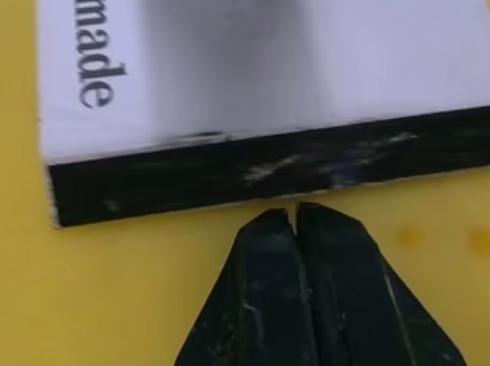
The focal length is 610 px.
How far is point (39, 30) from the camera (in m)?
0.112
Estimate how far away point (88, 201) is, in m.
0.101
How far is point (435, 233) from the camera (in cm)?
10.4
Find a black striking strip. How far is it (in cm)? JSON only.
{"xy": [232, 172], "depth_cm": 10.3}
